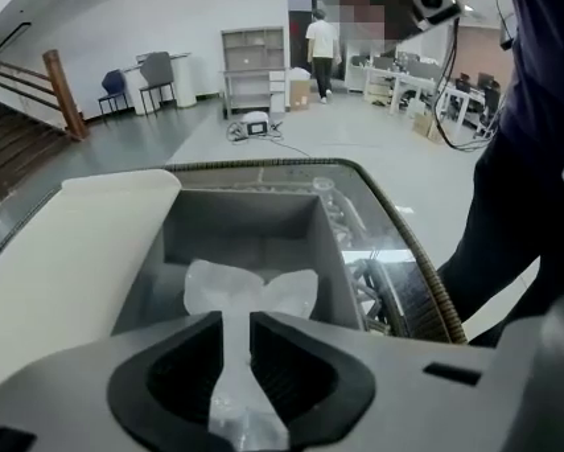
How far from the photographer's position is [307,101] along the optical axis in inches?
109.26

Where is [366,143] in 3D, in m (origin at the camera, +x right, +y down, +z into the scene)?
(0.970, -0.902, 2.129)

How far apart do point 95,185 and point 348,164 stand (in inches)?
13.49

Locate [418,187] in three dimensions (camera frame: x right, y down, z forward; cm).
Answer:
(123.3, -33.2, 168.2)

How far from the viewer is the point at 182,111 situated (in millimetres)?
2069

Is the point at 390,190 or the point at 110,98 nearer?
the point at 390,190

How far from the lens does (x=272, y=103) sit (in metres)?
2.612

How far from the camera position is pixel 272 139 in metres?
2.002

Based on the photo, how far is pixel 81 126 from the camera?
1.546 metres

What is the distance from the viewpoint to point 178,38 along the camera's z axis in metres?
1.882

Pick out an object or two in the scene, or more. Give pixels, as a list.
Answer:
- bag [251, 291]

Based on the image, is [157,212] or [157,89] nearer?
[157,212]

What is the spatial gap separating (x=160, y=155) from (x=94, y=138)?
148.2 centimetres

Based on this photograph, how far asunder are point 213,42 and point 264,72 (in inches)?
34.26

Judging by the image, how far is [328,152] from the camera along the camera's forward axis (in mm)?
1862

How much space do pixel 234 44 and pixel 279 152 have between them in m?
1.958

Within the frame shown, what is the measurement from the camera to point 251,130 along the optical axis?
6.613 feet

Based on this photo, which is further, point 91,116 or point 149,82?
point 91,116
